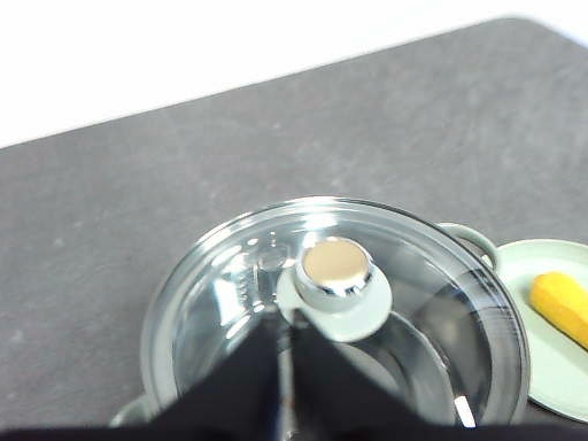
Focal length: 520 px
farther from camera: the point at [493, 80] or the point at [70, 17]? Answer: the point at [493, 80]
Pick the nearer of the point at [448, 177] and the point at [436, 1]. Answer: the point at [448, 177]
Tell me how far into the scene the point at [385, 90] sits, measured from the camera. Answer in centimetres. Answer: approximately 83 cm
